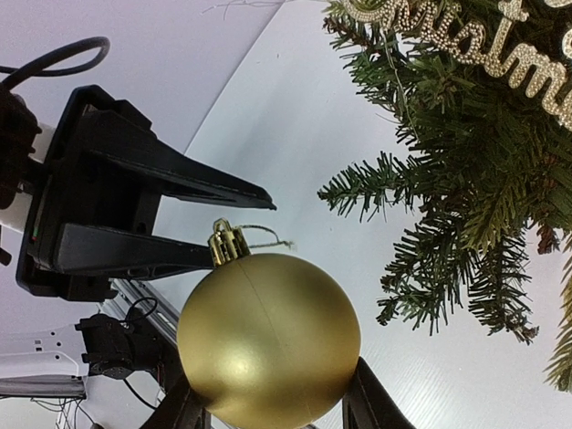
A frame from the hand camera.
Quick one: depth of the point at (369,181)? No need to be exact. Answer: 0.18 metres
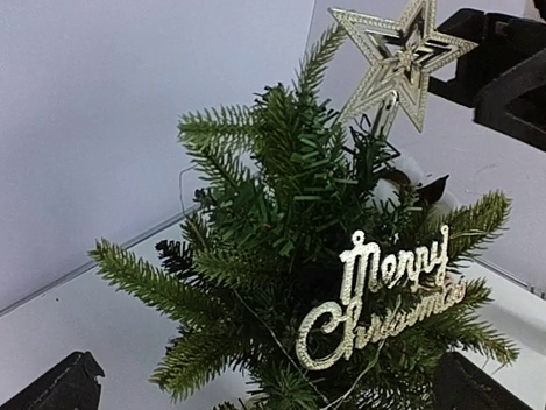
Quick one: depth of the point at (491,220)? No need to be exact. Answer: 0.21 metres
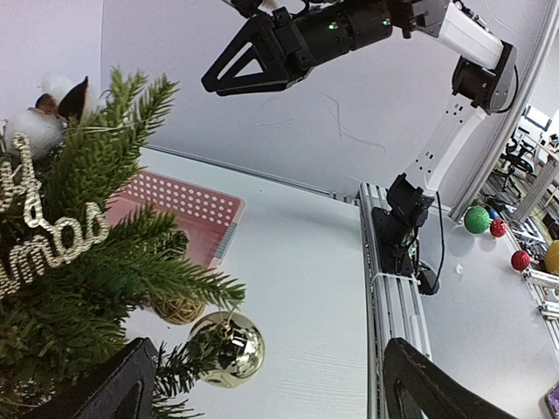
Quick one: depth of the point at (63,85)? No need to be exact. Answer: 0.13 metres
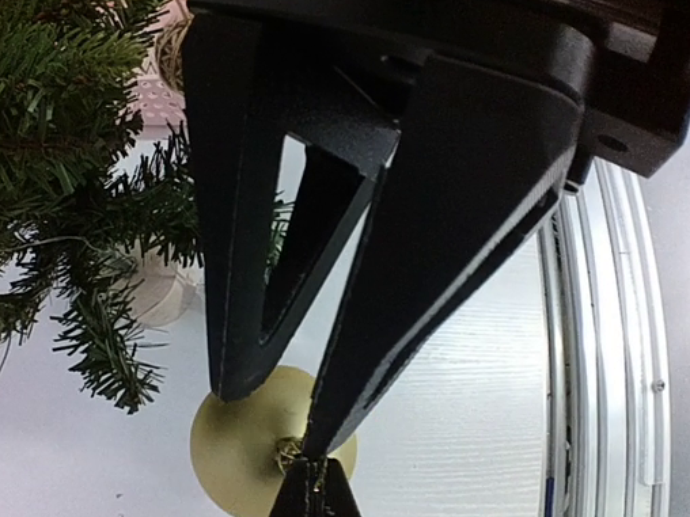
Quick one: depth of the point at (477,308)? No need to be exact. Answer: 0.36 metres
